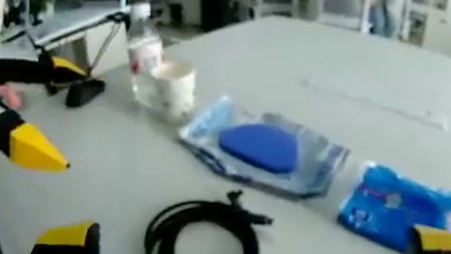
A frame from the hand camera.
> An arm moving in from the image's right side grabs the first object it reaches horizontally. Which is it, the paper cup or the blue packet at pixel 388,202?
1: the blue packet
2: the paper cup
1
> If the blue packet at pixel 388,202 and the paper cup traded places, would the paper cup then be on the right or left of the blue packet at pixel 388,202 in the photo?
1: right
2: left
1
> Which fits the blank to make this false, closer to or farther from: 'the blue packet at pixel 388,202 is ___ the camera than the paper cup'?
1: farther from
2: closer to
1
